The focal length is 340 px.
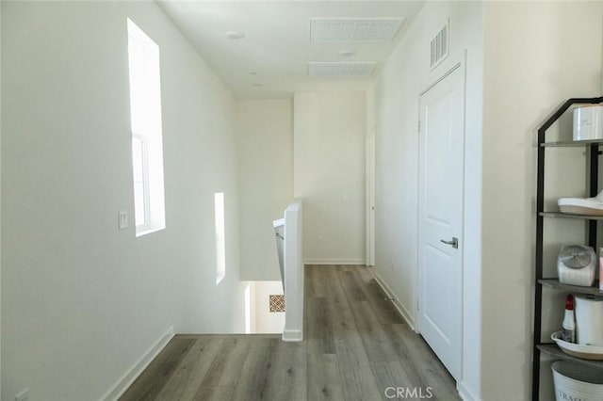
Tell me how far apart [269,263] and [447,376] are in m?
4.49

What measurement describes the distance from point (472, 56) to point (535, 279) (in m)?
1.39

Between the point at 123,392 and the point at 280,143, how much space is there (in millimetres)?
4920

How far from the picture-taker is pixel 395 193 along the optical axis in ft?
13.2

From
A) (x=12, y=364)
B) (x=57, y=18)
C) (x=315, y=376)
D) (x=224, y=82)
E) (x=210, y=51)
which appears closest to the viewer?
(x=12, y=364)

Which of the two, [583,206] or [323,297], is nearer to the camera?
[583,206]

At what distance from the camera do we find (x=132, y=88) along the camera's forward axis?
110 inches

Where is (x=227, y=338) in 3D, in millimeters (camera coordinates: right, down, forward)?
(-672, 1255, 3090)

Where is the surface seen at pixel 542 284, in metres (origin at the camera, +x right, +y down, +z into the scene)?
(1.40, 0.49, 1.97)

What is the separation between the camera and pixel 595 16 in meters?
1.97

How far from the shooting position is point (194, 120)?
4070mm

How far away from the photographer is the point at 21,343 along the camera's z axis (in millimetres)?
1496

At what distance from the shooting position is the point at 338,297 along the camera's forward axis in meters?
4.20

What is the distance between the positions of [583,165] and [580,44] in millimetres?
700

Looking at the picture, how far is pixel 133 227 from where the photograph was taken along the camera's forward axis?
252 cm

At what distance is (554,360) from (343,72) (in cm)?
393

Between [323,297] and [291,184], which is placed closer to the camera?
[323,297]

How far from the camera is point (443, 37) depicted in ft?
8.36

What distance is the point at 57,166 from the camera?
172cm

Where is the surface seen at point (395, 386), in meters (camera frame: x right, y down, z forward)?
(0.64, 1.27, 2.31)

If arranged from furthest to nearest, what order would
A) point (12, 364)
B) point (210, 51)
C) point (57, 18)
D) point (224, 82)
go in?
point (224, 82)
point (210, 51)
point (57, 18)
point (12, 364)

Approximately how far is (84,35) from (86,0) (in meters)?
0.21

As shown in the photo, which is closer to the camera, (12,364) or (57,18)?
(12,364)
